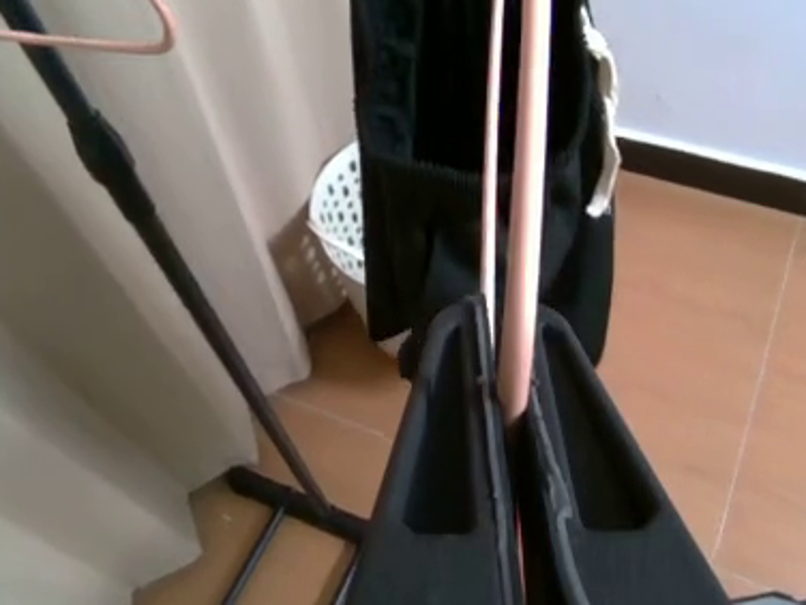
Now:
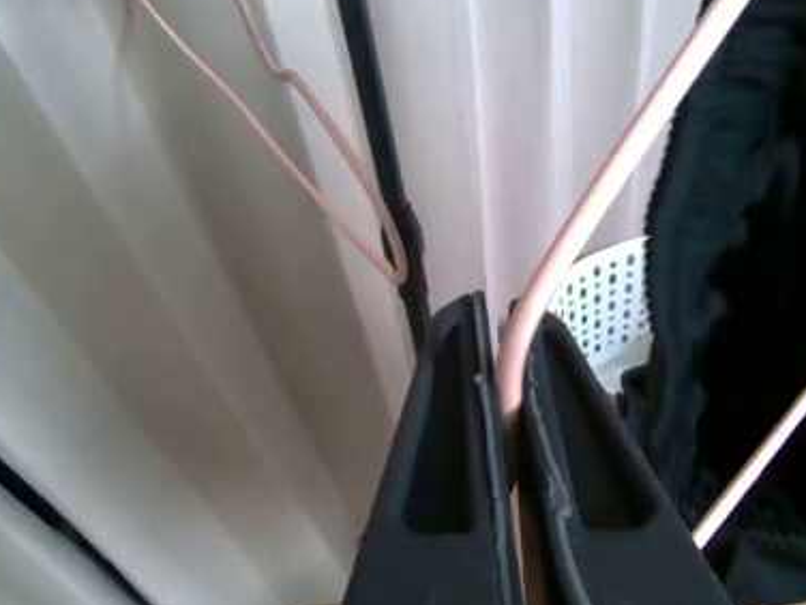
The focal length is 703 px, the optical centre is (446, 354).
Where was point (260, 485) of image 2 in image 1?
[50, 473]
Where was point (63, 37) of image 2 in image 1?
out of view
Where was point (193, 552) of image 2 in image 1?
out of view
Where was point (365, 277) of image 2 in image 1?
[93, 219]
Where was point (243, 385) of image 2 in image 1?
out of view
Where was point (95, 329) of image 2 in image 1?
out of view
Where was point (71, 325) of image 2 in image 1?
out of view
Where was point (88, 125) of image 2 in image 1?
out of view
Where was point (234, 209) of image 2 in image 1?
out of view
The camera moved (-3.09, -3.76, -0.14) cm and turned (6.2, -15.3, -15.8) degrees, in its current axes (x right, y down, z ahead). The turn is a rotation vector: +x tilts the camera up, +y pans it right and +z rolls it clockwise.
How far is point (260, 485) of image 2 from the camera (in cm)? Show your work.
Match in image 1: (50, 473)
Lens distortion: small
With the camera's turn undone = (50, 473) rotated by (-6.2, 15.3, 15.8) degrees = (239, 456)
Parallax in y = 456 − 485 = -29 px
Pixels from centre = 456 − 354 = 102 px
Depth = (focal length × move down − pixels from centre × move ahead) / parallax = (703 × (-3.76) − 102 × (-0.14)) / (-29) = (-2643.28 − (-14.28)) / (-29) = -2629 / (-29) = 90.7 cm
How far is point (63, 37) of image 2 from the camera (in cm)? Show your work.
Match in image 1: out of view, so can't triangulate
Depth ≈ 49.5 cm
